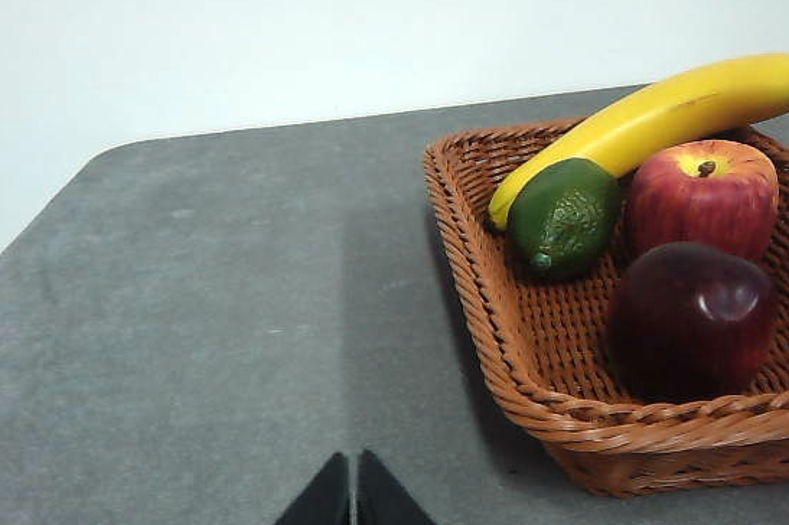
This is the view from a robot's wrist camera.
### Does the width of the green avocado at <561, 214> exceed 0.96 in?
yes

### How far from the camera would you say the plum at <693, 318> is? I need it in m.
0.244 m

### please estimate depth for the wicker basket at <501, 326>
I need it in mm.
253 mm

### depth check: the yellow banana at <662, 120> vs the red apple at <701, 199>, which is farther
the yellow banana

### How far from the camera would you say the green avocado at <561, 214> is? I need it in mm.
338 mm

